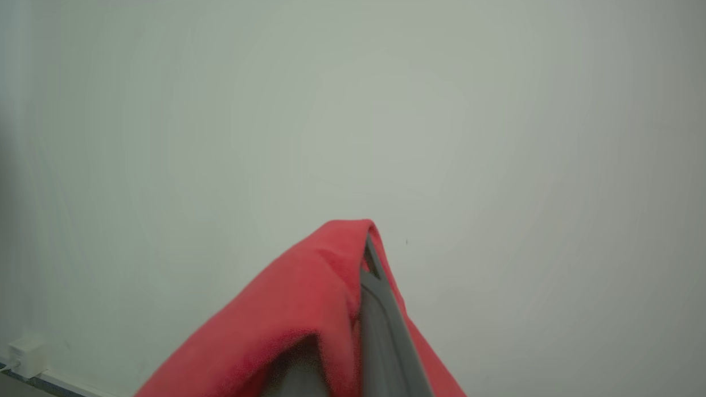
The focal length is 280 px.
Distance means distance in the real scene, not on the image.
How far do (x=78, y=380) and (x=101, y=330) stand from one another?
8.18 inches

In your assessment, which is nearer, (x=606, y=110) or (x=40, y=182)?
(x=606, y=110)

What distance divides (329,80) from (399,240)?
32.9 cm

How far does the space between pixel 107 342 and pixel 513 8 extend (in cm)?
115.5

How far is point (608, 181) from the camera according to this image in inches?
17.50

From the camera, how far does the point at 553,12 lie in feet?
1.48

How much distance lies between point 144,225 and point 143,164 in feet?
0.46

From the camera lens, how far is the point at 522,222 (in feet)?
1.56

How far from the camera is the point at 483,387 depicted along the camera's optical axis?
0.49m

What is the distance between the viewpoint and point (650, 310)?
1.422 ft

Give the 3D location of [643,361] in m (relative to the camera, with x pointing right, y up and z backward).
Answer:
(0.513, -0.286, -0.437)

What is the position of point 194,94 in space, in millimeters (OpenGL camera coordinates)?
(-335, 220, -587)

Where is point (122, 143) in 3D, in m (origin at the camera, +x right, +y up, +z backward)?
(-0.535, 0.129, -0.628)

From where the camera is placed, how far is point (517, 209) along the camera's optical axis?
47.6 centimetres

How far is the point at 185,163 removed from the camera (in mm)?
598

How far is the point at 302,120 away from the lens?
545 mm

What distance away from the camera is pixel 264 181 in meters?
0.56

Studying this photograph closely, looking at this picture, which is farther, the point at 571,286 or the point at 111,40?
the point at 111,40

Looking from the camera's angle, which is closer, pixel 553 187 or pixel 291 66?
pixel 553 187

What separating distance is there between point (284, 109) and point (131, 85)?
37.8cm

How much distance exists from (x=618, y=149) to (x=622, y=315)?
28.4 cm
